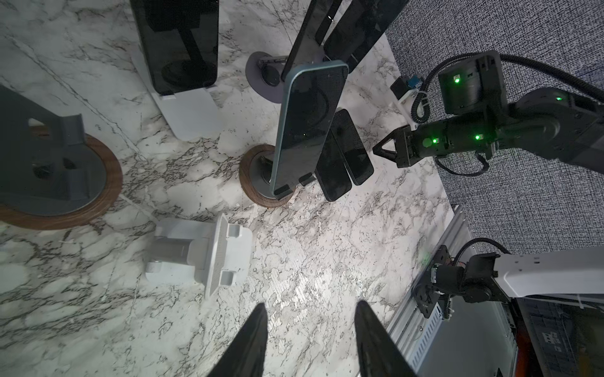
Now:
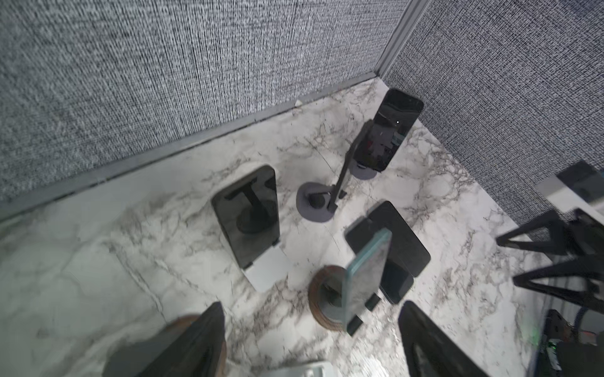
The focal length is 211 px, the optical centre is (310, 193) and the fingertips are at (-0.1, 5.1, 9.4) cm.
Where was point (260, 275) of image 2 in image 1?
[181, 115]
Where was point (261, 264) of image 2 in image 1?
[184, 99]
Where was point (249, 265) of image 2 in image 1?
[168, 93]
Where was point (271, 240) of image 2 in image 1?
[202, 80]
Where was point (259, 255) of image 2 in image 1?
[184, 91]
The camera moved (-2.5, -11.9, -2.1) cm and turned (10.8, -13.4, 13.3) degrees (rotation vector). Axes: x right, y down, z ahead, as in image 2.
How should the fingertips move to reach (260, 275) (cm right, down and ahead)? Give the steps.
Same point in image 1: (181, 115)
Lens distortion: small, but non-square pixels can throw off triangulation
Depth by eye ≈ 33.0 cm
Right of the camera ≈ -7.8 cm
Down from the camera ≈ 12.0 cm
From the fingertips = (right, down, depth) - fingertips = (-7.8, 12.0, 33.0) - (-0.1, 5.1, 9.4) = (-7.7, 6.9, 23.6) cm
Between the fingers? no
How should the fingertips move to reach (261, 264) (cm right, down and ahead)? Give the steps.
Same point in image 1: (184, 99)
Lens distortion: small, but non-square pixels can throw off triangulation
Depth by eye ≈ 33.7 cm
Right of the camera ≈ -7.8 cm
Down from the camera ≈ 10.6 cm
From the fingertips = (right, down, depth) - fingertips = (-7.8, 10.6, 33.7) - (-0.1, 5.1, 9.4) = (-7.7, 5.5, 24.3) cm
Between the fingers? no
